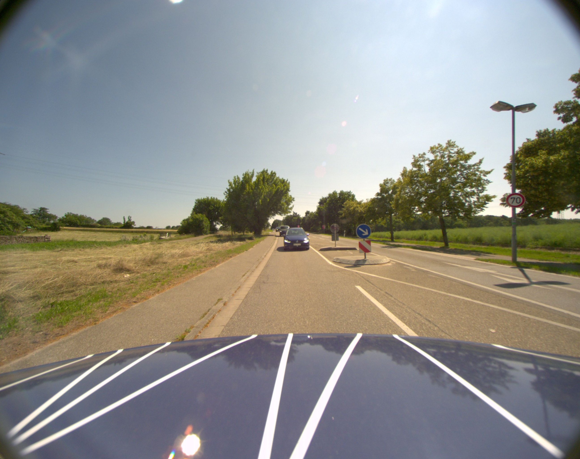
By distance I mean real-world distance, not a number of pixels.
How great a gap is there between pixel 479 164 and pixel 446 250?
268 inches

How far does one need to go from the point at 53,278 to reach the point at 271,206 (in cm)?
3113

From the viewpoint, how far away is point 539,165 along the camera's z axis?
25.9 ft

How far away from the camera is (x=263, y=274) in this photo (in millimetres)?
7448

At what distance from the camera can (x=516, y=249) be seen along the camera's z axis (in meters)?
17.5

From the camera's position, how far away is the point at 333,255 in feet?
39.0

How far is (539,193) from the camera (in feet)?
26.0

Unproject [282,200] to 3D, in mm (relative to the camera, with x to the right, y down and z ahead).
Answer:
(-1701, -6371, 41800)

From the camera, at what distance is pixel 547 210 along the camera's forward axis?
8.45m

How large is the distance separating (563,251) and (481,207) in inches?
229

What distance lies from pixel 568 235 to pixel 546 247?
2847 millimetres

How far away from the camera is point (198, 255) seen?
12.4 metres

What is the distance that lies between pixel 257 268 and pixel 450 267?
25.1 feet

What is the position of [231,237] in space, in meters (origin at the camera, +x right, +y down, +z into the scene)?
(-13.73, 1.43, 46.90)

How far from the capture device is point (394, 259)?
1012 cm

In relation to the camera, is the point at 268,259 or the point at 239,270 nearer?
the point at 239,270

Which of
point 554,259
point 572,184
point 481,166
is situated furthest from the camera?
point 481,166

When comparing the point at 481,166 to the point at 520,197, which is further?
the point at 481,166

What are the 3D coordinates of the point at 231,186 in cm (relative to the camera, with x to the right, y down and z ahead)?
(-1132, -870, 3893)

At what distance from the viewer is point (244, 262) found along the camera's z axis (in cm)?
992

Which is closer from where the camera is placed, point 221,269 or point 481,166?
point 221,269

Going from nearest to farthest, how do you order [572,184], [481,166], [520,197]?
[572,184], [520,197], [481,166]

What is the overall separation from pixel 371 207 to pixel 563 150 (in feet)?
66.3
